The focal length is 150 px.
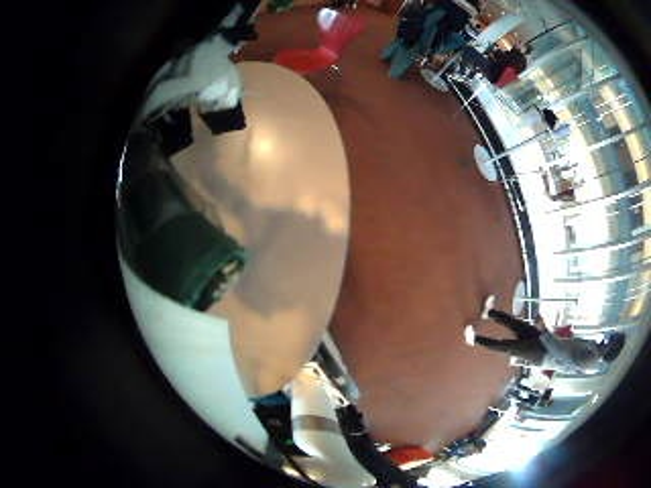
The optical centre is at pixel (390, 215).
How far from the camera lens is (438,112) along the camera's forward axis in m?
1.754

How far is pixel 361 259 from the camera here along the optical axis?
98.3 centimetres

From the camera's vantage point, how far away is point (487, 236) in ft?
5.287

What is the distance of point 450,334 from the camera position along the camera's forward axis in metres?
1.142

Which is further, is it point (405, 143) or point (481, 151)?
point (481, 151)

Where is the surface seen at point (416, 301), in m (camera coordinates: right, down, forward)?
(0.195, 0.679, 1.080)

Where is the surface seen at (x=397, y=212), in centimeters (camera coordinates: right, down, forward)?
(5.2, -1.8, 116.2)

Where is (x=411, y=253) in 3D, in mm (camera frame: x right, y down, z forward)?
(162, 296, 1148)

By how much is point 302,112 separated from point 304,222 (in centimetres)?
23.4

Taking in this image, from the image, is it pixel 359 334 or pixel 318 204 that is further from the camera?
pixel 359 334

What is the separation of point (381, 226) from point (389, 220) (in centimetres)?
8.0

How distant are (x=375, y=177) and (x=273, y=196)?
0.960 meters

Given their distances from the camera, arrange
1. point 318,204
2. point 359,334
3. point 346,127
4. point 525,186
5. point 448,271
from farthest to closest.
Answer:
point 525,186
point 448,271
point 346,127
point 359,334
point 318,204

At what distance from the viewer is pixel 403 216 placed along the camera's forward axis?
1.177m

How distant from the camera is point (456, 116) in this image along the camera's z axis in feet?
6.425

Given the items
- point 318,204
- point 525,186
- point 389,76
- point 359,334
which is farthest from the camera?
point 525,186

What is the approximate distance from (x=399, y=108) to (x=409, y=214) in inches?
45.73

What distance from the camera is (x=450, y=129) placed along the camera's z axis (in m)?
1.773

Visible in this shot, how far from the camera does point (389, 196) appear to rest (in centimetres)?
115.7

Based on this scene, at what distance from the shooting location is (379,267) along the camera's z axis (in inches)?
40.26

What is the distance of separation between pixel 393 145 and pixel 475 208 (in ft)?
3.709

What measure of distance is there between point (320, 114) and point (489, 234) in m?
1.968

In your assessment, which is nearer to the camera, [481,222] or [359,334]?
[359,334]
